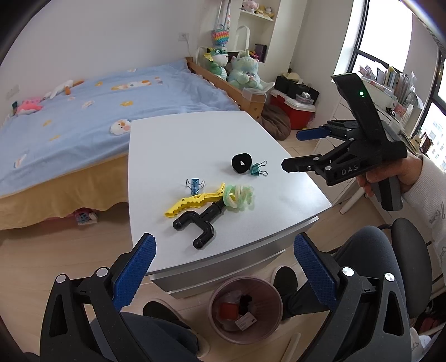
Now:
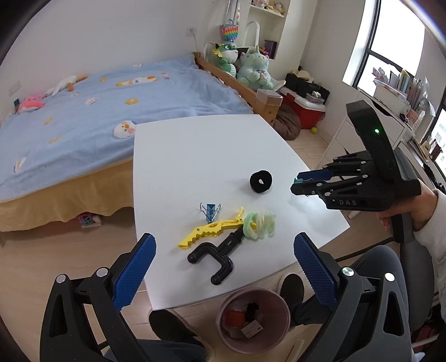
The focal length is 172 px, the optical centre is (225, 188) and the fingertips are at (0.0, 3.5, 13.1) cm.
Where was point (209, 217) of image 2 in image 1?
[193, 190]
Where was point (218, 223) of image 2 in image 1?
[201, 195]
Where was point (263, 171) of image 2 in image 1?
[244, 154]
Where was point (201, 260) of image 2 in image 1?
[185, 227]
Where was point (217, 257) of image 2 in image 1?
[199, 224]
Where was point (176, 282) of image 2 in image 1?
[162, 247]
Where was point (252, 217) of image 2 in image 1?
[231, 188]
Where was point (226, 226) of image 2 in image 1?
[209, 197]
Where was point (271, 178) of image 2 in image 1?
[251, 159]
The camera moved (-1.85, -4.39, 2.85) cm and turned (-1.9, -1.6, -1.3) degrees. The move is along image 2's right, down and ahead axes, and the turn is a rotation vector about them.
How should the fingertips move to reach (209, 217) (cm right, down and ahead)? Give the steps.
Match in image 1: (193, 190)
Lens distortion: small
Without the rotation = (193, 190) rotated by (1.9, 1.6, 1.3) degrees = (198, 184)
Disparity in y = 184 - 217 = -33 px
Pixels from centre = 184 - 188 = -4 px
Depth = (focal length × move down - pixels from centre × move ahead) / disparity = (172 × (-4.39) - (-4) × 2.85) / (-33) = (-755.08 - (-11.4)) / (-33) = -743.68 / (-33) = 22.5 cm
Right of the camera = (x - centre x) × depth / focal length = (209 - 225) × 22.5 / 172 = -2.1 cm
Down from the camera = (y - centre y) × depth / focal length = (217 - 188) × 22.5 / 172 = 3.8 cm
Offset = (right, down, depth) - fingertips = (-2.1, 3.8, 22.5) - (0.0, 3.5, 13.1) = (-2.1, 0.3, 9.4) cm
Between the fingers? no
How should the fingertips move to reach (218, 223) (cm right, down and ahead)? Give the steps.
Match in image 1: (201, 195)
Lens distortion: small
Without the rotation = (201, 195) rotated by (1.9, 1.6, 1.3) degrees = (206, 189)
Disparity in y = 189 - 223 = -34 px
Pixels from centre = 189 - 188 = 1 px
Depth = (focal length × move down - pixels from centre × move ahead) / disparity = (172 × (-4.39) - 1 × 2.85) / (-34) = (-755.08 - 2.85) / (-34) = -757.93 / (-34) = 22.3 cm
Right of the camera = (x - centre x) × depth / focal length = (218 - 225) × 22.3 / 172 = -0.9 cm
Down from the camera = (y - centre y) × depth / focal length = (223 - 188) × 22.3 / 172 = 4.5 cm
Offset = (right, down, depth) - fingertips = (-0.9, 4.5, 22.3) - (0.0, 3.5, 13.1) = (-0.9, 1.0, 9.2) cm
Between the fingers? no
